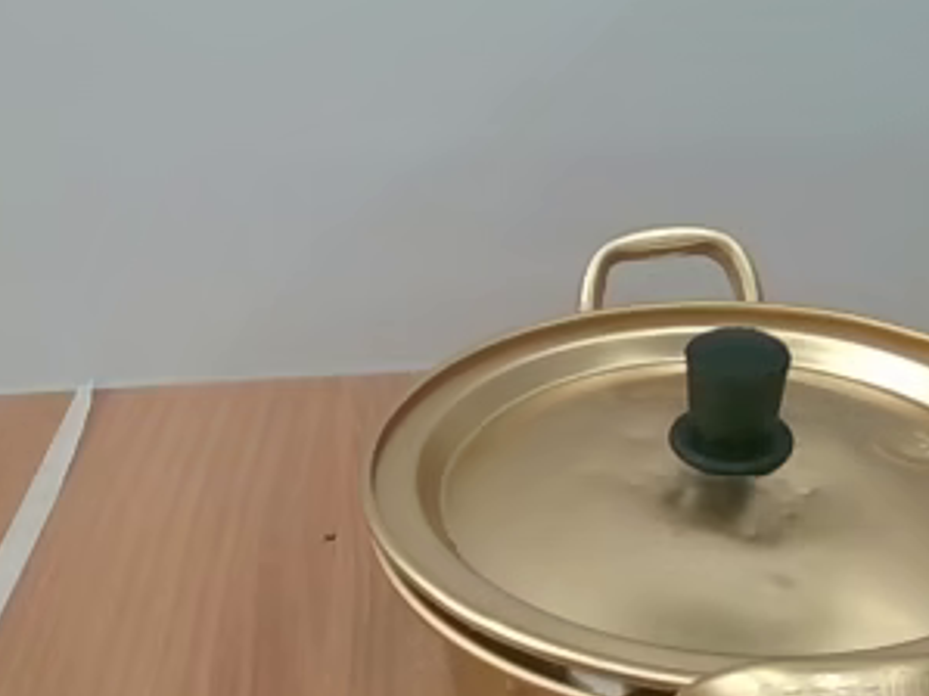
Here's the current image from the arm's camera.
(1) distance from camera to the black knob near (x=737, y=433) (mm)? No need to be exact. Leave out the unit.
Solution: 266
(2) distance from camera to the lid near (x=675, y=492) (mm)? No need to be exact. Leave out the unit.
Solution: 266
(3) The black knob near (x=737, y=433) — real length (mm)? No need to be exact. Leave out the unit.
Solution: 32
(4) will need to grip the black knob near (x=737, y=433), how wide is it
(in mm) No need to be exact. Leave out the unit.
Solution: 20
